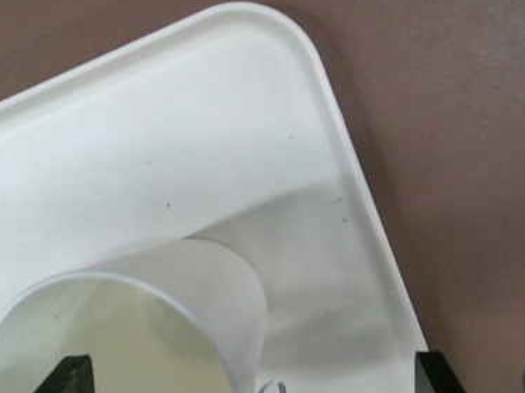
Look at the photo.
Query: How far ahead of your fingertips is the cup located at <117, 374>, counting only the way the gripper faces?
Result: 3.3 centimetres
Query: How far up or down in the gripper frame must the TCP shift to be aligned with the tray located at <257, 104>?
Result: 7.7 centimetres up
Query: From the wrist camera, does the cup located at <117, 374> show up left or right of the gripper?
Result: Left
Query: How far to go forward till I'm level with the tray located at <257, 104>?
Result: 5.9 centimetres
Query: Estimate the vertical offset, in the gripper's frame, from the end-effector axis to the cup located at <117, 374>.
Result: 2.1 centimetres down
